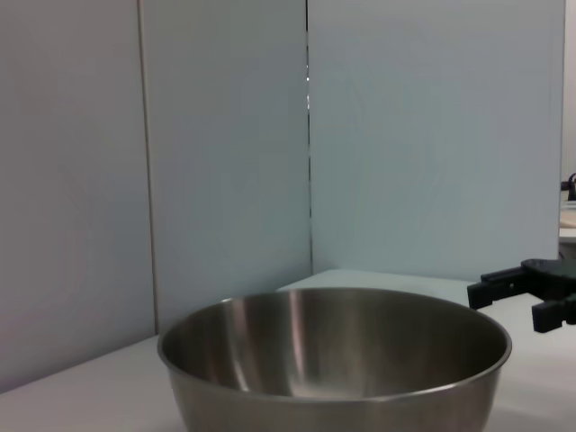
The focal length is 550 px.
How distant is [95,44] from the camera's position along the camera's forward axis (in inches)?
22.17

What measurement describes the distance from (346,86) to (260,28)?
0.592ft

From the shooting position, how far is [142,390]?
0.486 meters

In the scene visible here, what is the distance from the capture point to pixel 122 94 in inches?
23.45

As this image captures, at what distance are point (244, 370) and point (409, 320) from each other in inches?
5.12

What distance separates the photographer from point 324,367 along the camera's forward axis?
0.434 m

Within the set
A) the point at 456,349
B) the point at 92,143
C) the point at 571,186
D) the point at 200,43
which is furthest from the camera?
the point at 571,186

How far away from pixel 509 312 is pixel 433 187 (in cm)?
24.8

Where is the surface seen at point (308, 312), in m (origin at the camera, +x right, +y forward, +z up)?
(0.021, 0.444, -0.077)

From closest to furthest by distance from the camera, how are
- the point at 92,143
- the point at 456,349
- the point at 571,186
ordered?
the point at 456,349, the point at 92,143, the point at 571,186

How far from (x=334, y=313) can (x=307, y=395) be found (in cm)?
6.7

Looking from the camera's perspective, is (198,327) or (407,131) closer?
(198,327)

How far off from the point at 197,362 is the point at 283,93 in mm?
586

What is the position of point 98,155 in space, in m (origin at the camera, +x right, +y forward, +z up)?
(-0.190, 0.572, 0.065)

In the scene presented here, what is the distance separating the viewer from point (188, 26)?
68.2cm

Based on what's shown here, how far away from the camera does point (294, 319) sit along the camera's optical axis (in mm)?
442

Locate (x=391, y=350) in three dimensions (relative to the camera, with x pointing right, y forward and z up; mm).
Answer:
(84, 419, -101)

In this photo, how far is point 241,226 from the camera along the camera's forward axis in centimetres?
79.6

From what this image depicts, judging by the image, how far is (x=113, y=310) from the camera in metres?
0.596

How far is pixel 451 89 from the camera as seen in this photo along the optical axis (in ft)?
2.707

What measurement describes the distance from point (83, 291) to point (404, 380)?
0.334m

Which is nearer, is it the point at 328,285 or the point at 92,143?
the point at 92,143

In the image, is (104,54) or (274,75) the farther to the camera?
(274,75)
